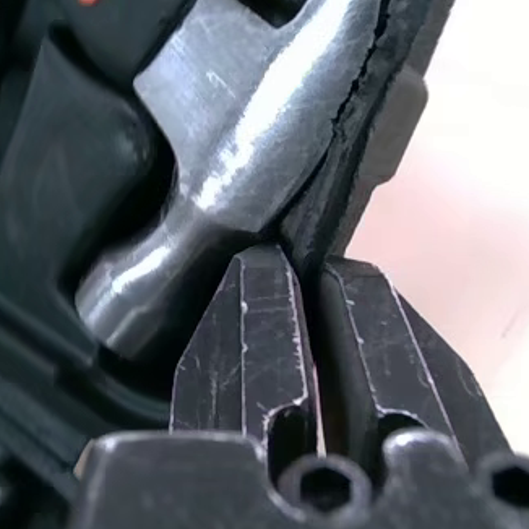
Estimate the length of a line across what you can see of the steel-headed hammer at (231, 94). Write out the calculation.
Physical size ≈ 2.6 cm
Opposite edges: (164, 46), (320, 158)
Apparent size = √((320 − 164)² + (158 − 46)²) = 192 px
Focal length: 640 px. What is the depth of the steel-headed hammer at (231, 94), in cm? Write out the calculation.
Distance = focal length × physical size / apparent size = 640 × 2.6 / 192 = 8.7 cm
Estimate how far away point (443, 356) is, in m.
0.07
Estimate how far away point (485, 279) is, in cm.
19.6
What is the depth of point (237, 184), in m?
0.09
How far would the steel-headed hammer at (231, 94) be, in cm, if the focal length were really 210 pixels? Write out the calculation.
Distance = focal length × physical size / apparent size = 210 × 2.6 / 192 = 2.8 cm
